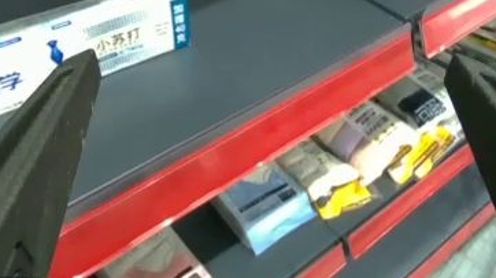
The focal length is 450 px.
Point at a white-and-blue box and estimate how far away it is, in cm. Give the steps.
Pixel: (262, 206)
Opposite edges: (235, 229), (297, 184)
Size in the image = sqrt((297 - 235)^2 + (229 - 184)^2) = 77 px
Real size ≈ 12.7 cm
Distance from the camera = focal length * real size / size in the image = 450 * 12.7 / 77 = 74.2 cm
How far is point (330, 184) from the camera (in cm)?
75.9
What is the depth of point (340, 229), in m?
0.742
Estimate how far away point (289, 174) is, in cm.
77.0
